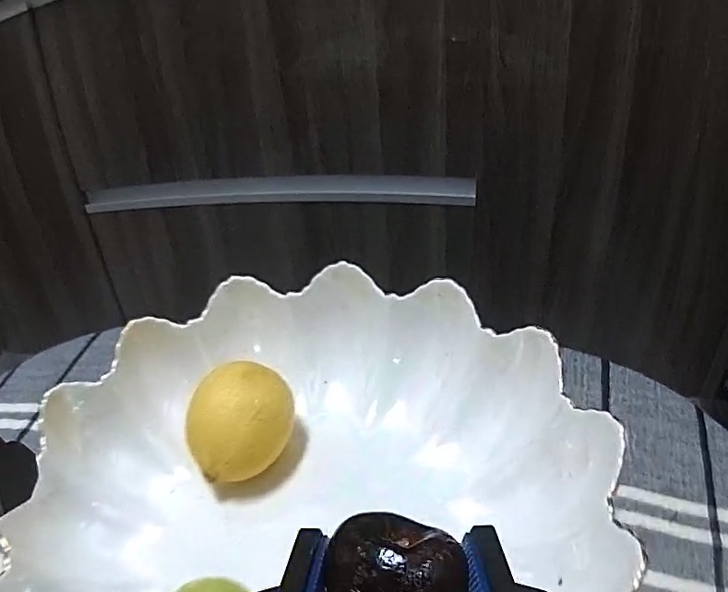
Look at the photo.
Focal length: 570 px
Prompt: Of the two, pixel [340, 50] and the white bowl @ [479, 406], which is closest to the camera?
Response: the white bowl @ [479, 406]

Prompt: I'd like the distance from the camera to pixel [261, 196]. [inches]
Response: about 29.8 inches

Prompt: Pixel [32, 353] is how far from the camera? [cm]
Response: about 105.8 centimetres

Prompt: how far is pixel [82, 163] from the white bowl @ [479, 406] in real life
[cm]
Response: about 73.8 centimetres

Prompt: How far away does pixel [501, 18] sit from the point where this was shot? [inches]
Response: about 22.4 inches

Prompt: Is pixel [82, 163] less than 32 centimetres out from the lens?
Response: no

